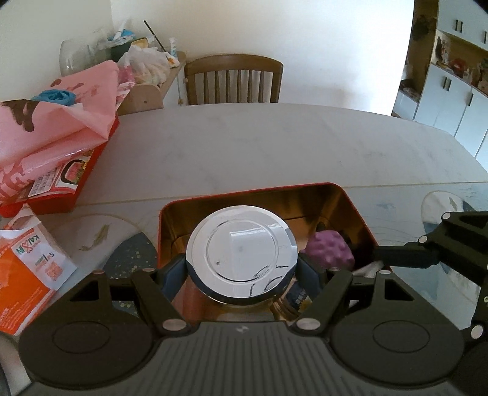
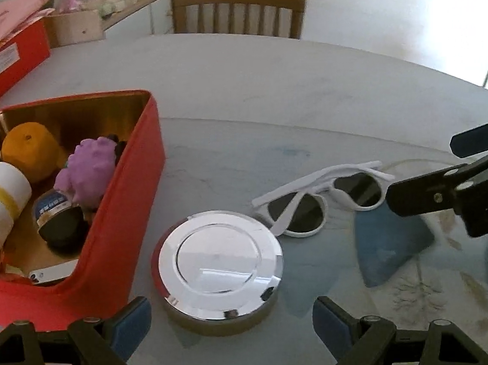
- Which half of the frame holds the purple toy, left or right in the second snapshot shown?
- Left
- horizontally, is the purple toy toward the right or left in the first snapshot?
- Right
